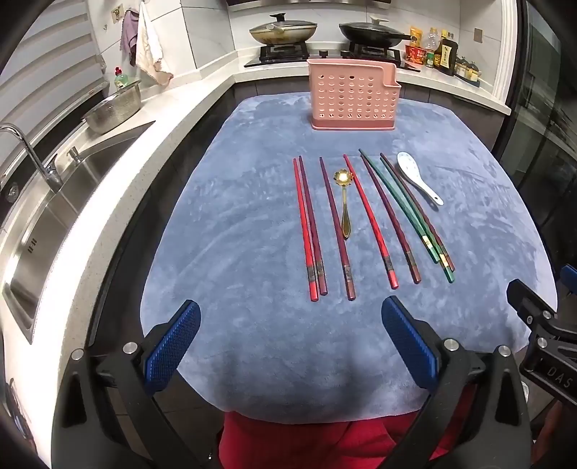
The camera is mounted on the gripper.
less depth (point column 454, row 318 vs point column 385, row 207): Point column 454, row 318.
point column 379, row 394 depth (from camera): 16.1 cm.
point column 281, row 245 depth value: 27.1 cm.
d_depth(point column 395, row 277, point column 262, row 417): 6.0 cm.
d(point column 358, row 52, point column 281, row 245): 106.5 cm.
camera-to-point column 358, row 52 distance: 75.9 cm.
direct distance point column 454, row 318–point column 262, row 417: 23.7 cm.
